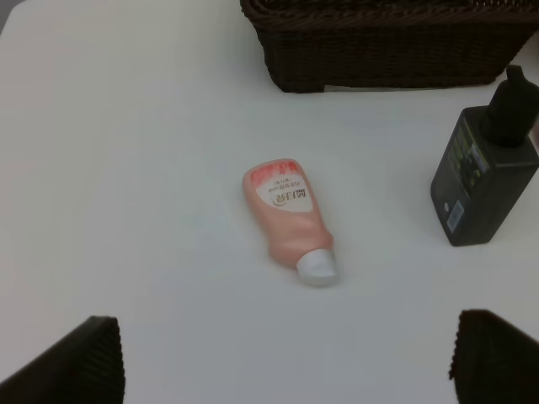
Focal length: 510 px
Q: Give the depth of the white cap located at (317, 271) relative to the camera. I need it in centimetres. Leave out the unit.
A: 37.9
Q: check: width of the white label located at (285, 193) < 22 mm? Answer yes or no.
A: No.
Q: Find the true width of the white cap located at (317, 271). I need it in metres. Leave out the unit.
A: 0.027
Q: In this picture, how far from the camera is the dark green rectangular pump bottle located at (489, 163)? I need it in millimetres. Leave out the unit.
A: 345
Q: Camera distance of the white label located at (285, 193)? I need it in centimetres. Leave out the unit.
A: 41.4
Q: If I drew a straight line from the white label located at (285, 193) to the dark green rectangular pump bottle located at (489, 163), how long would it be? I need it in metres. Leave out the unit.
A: 0.153
